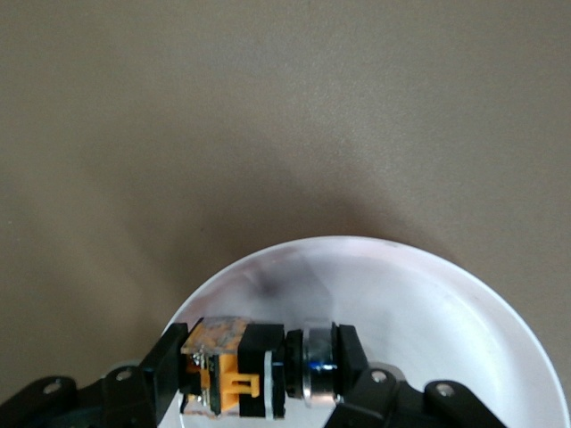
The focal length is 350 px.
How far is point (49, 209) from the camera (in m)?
0.175
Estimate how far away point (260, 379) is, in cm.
12.8
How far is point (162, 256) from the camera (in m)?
0.170
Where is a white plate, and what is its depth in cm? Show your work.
Position in the image: (426, 318)
Endpoints: (231, 265), (551, 365)
Apparent size = sqrt((551 - 231)^2 + (365 - 265)^2) = 335 px
Physical size: about 13.5 cm
Distance from the camera = focal length * physical size / apparent size = 350 * 13.5 / 335 = 14.1 cm
